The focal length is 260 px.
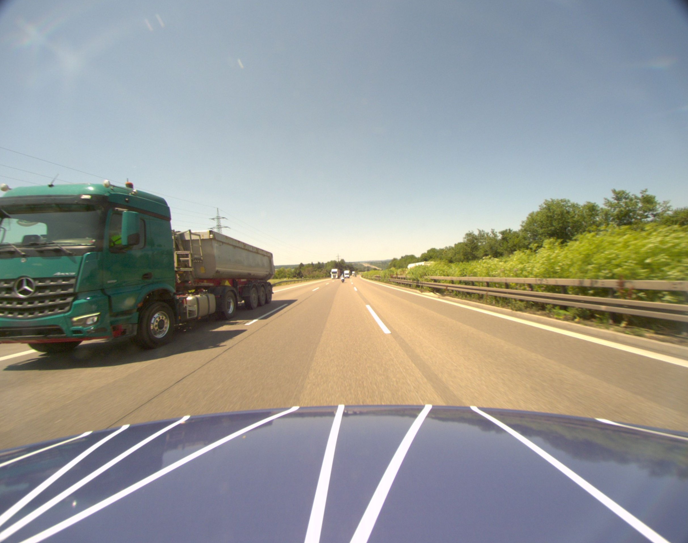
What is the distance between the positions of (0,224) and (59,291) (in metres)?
2.02

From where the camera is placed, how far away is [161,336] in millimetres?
5845

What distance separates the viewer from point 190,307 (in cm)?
739

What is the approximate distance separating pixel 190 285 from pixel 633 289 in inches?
476

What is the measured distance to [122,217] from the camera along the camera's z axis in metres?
5.23

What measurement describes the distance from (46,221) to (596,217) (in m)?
46.2

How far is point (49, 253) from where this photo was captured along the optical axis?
461 cm

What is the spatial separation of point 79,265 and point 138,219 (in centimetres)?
144

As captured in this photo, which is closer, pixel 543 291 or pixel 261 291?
pixel 543 291

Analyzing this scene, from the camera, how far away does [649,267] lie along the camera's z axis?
560 cm

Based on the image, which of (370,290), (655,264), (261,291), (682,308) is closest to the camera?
(682,308)

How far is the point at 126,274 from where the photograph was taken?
17.0ft

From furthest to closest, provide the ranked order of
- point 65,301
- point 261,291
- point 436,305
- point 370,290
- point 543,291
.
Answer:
point 370,290 → point 261,291 → point 436,305 → point 543,291 → point 65,301

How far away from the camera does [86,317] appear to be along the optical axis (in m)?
4.54

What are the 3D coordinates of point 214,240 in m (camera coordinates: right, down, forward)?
(-4.38, -1.06, 8.73)

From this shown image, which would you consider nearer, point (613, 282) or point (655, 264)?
point (655, 264)

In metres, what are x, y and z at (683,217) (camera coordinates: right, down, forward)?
(30.83, -4.85, 23.79)

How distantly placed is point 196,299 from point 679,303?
1146cm

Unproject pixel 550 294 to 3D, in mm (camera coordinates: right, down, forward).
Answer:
(6418, 732, 8047)

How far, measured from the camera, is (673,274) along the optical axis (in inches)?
202

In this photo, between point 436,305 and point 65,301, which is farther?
point 436,305

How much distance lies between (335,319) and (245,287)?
16.6 ft

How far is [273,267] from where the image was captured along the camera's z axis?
624 inches
